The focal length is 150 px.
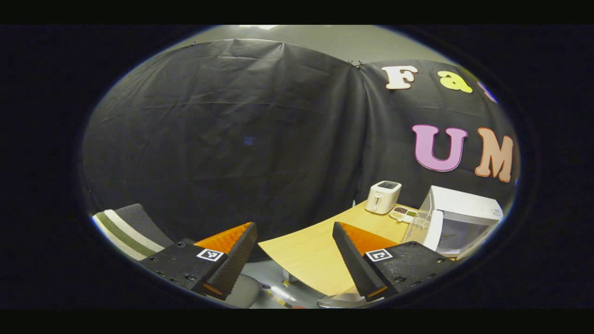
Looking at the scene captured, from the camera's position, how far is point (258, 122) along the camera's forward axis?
56.2 cm

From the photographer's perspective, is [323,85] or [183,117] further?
[323,85]

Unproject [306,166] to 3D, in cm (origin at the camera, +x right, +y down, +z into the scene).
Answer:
(4.3, -1.2, 69.9)

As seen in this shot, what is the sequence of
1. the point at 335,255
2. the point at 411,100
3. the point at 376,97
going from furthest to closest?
1. the point at 376,97
2. the point at 411,100
3. the point at 335,255

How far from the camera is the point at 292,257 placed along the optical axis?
34.4 cm

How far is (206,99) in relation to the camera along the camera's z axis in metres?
0.449

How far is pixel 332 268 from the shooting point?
0.295m

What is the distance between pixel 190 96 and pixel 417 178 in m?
1.147

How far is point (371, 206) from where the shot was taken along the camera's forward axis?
0.600 m

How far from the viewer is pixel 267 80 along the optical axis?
528mm

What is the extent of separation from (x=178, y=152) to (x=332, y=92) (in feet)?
2.612

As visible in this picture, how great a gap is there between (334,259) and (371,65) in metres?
1.195

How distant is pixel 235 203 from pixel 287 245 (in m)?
0.319

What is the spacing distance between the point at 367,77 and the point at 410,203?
91.9 cm

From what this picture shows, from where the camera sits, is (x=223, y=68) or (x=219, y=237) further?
(x=223, y=68)

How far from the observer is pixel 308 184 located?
0.728 m

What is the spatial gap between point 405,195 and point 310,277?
2.272 feet

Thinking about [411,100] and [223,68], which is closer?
[223,68]

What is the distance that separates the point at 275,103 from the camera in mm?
572

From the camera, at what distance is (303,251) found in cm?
36.9

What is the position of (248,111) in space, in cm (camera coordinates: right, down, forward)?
(-19.7, -26.3, 53.4)

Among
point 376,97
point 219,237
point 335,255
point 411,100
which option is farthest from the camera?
point 376,97

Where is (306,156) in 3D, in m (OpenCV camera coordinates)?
(0.047, -0.064, 0.691)
